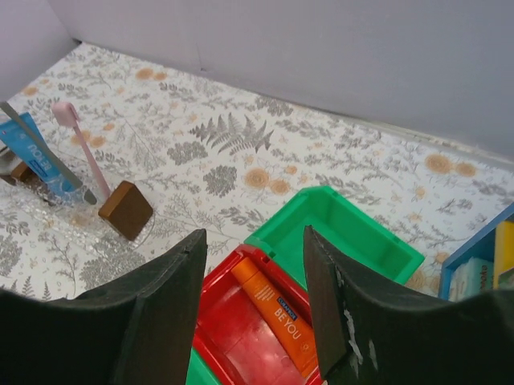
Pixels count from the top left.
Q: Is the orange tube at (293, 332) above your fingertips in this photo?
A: No
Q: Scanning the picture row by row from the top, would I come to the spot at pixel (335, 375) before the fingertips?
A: No
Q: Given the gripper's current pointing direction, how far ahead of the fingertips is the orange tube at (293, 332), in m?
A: Approx. 0.03 m
